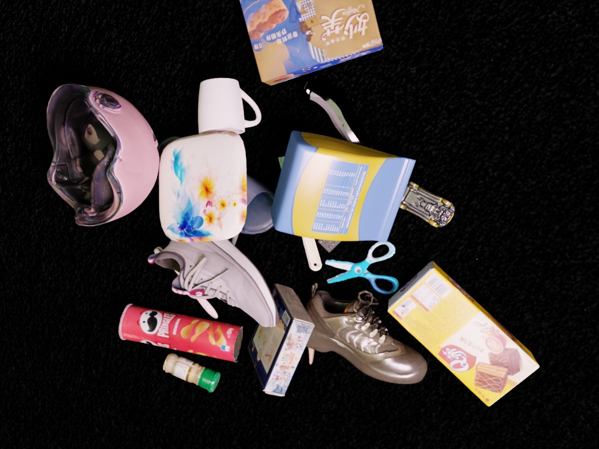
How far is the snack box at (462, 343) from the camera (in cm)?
96.6
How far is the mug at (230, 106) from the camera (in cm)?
101.0
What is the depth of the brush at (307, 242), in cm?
103.2
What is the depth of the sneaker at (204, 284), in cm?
100.2
